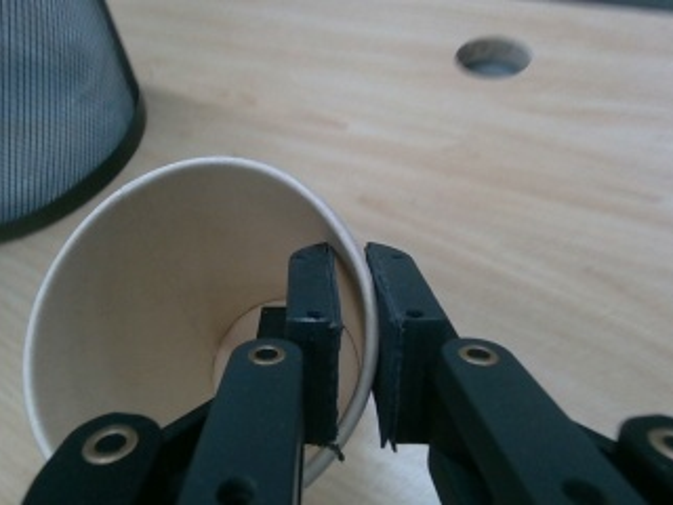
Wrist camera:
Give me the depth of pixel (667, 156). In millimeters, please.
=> around 257 millimeters
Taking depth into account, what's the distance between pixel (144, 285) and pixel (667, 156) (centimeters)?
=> around 27.3 centimeters
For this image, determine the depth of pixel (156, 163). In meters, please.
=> around 0.292 meters
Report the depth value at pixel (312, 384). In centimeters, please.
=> around 7.7 centimeters
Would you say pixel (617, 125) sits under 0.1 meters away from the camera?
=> no
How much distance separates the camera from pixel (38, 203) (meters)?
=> around 0.256 meters
